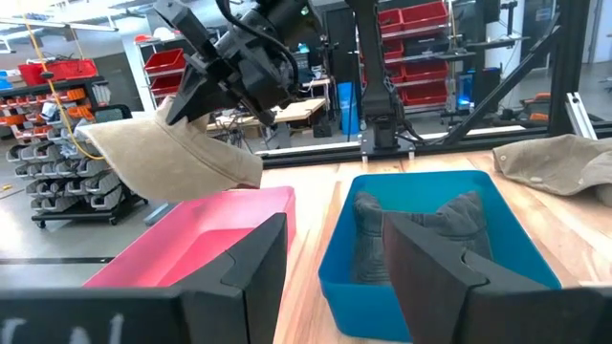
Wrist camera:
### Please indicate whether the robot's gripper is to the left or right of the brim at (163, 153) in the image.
right

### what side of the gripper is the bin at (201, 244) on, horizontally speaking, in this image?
left

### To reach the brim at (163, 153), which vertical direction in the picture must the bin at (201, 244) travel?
up

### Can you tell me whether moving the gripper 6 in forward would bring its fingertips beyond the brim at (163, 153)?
no

